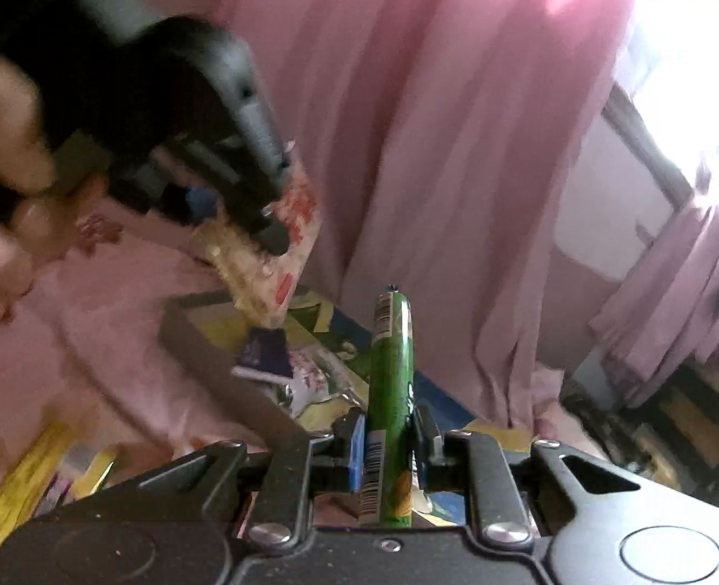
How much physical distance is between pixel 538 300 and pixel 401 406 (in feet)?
1.590

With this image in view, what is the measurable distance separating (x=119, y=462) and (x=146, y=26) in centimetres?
22.8

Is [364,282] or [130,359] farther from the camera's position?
[364,282]

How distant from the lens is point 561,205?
645mm

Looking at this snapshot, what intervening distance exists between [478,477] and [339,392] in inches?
13.24

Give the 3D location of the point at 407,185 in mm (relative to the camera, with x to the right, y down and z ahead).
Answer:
(64, -145, 536)

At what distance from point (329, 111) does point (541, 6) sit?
1.275 feet

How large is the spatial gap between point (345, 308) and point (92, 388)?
408 millimetres

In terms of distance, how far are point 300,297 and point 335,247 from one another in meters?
0.095

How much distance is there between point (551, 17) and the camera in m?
0.487

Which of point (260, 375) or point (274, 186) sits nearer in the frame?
point (274, 186)

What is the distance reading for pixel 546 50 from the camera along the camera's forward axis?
49.9 centimetres

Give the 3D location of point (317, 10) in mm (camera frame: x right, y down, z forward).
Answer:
(-60, -361, 425)

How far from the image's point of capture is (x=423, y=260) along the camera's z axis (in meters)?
0.593

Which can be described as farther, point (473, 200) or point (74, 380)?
point (473, 200)

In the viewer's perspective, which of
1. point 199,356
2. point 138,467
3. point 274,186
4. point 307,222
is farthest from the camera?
point 199,356

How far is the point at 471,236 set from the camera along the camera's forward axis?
0.582 meters

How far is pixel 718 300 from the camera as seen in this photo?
2.015 feet

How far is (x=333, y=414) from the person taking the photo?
14.40 inches

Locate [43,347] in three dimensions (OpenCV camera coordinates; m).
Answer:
(-0.226, 0.034, 0.221)

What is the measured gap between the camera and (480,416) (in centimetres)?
47.4

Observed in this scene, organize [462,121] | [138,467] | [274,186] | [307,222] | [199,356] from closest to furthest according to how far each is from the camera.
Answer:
[274,186] < [138,467] < [307,222] < [199,356] < [462,121]

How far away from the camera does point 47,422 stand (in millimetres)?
185
